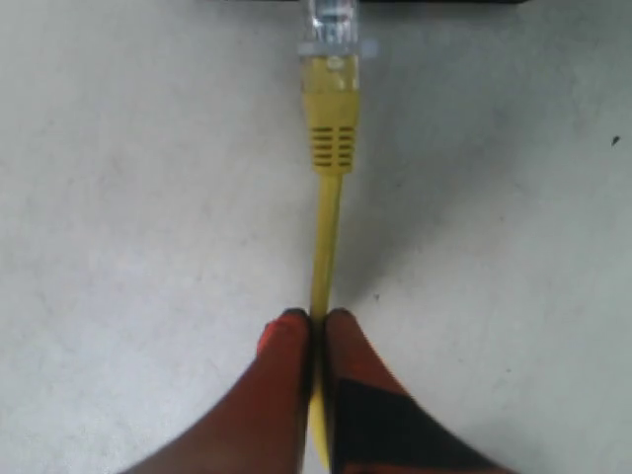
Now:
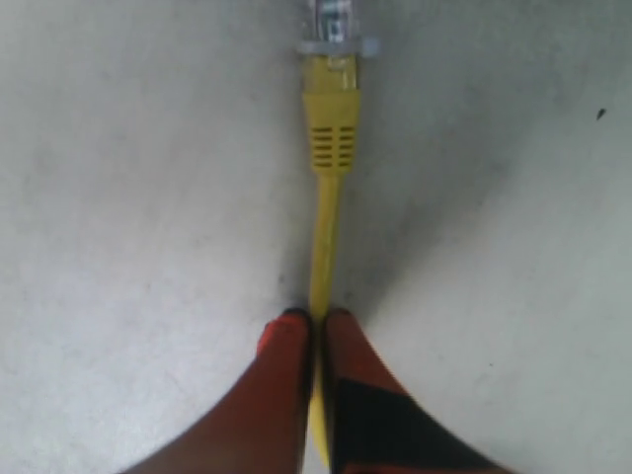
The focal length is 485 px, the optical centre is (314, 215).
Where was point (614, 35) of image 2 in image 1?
[628, 70]
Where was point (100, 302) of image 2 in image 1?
[153, 291]
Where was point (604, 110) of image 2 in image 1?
[618, 137]
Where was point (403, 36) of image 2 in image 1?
[435, 65]
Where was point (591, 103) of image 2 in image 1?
[605, 130]
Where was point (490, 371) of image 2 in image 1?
[505, 377]
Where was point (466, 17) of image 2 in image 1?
[493, 50]
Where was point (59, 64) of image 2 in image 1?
[136, 81]
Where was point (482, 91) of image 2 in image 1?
[505, 116]
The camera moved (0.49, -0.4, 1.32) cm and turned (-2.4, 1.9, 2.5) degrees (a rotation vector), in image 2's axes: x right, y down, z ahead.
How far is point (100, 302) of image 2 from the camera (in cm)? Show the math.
In image 1: (153, 291)
Lens distortion: small
Corrected for the turn = (153, 291) rotated by (2.4, -1.9, -2.5) degrees = (139, 278)
Disparity in x = 139 - 100 = 39 px
Pixels from centre = 139 - 314 = -175 px
Depth = (focal length · move right - pixels from centre · move ahead) / disparity = (485 · 0.49 - (-175) · 1.32) / 39 = (237.65 - (-231)) / 39 = 468.65 / 39 = 12.0 cm
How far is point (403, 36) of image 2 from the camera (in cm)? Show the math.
In image 1: (435, 65)
Lens distortion: small
Corrected for the turn = (435, 65) rotated by (2.4, -1.9, -2.5) degrees = (413, 39)
Disparity in x = 413 - 403 = 10 px
Pixels from centre = 413 - 314 = 99 px
Depth = (focal length · move right - pixels from centre · move ahead) / disparity = (485 · 0.49 - 99 · 1.32) / 10 = (237.65 - 130.68) / 10 = 106.97 / 10 = 10.7 cm
